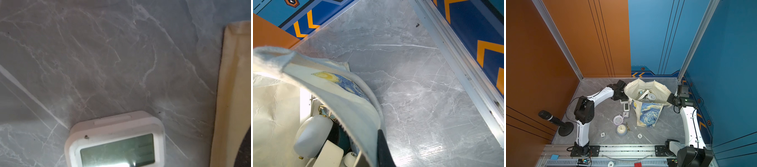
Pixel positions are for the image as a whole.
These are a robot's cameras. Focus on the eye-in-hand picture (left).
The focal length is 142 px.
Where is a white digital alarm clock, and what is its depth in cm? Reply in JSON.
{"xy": [115, 152], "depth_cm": 12.2}
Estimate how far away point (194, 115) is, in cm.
16.6
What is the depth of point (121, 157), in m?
0.124
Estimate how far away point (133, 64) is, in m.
0.145
